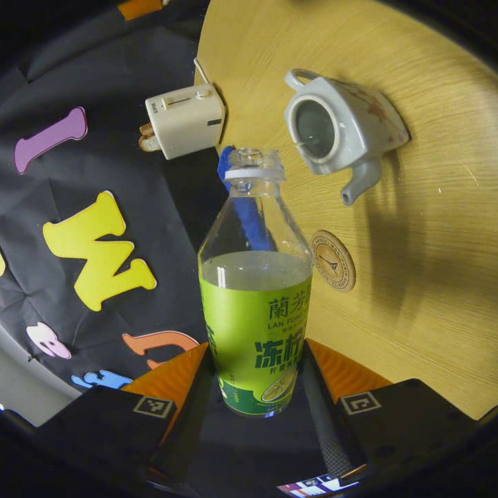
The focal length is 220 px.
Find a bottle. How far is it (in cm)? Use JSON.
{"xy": [255, 254], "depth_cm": 9.3}
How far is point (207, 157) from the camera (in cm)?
54.0
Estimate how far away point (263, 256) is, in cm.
9.3
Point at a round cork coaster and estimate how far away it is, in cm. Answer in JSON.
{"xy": [332, 256], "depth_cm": 29.4}
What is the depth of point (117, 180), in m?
0.48
